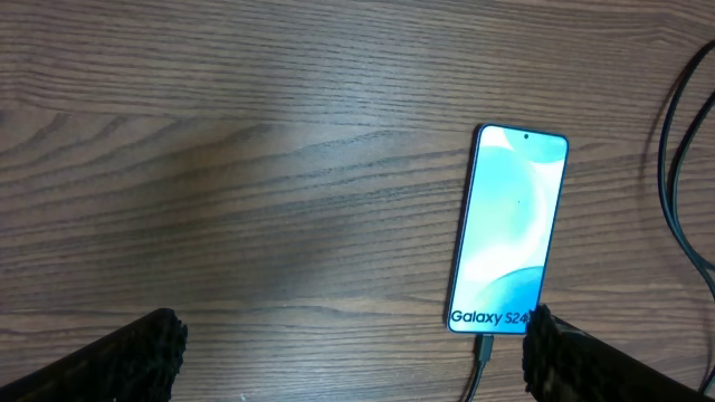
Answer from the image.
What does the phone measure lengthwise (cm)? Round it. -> 15
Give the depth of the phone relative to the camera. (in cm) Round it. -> 26
